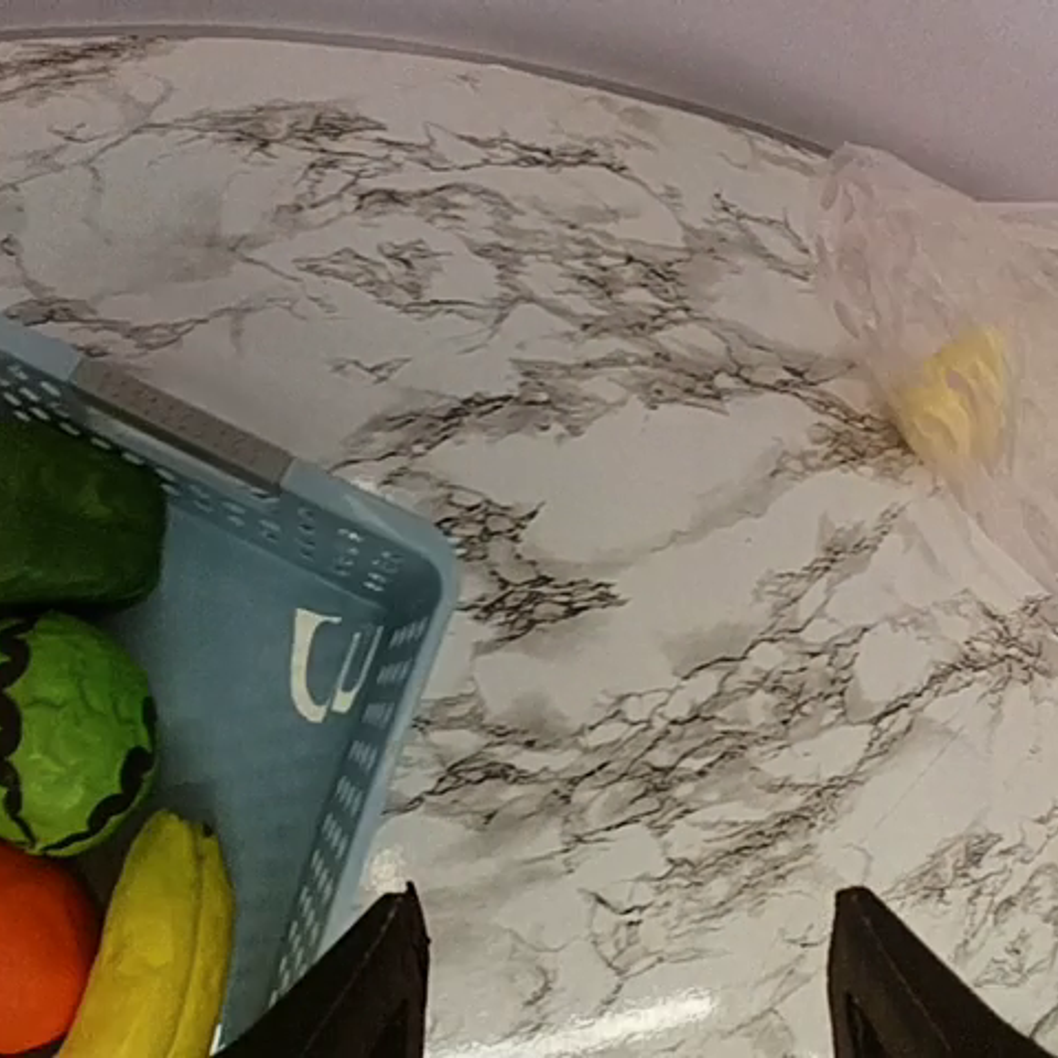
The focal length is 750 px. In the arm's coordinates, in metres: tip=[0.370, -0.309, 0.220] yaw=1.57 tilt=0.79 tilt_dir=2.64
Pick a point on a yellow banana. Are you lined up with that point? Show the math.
Yellow banana: at (153, 997)
Going straight down, the gripper lands at: (398, 795)
Gap right in the image: about -0.093 m
Gap up in the image: about -0.064 m
Image right, in the arm's axes = (cos(yaw), sin(yaw)) = (cos(1.57), sin(1.57)) = (0.001, 1.000)
Image up, in the arm's axes = (-sin(yaw), cos(yaw)) = (-1.000, 0.001)
Move = gap right * image right + gap up * image up = -0.093 * (0.001, 1.000) + (-0.064) * (-1.000, 0.001) = (0.064, -0.093) m
Goal = tip + move = (0.370, -0.309) + (0.064, -0.093) = (0.434, -0.402) m
Length of the move = sqrt(0.064^2 + (-0.093)^2) = 0.113 m
Lined up (within 0.02 m)? 0.113 >= 0.02, so no
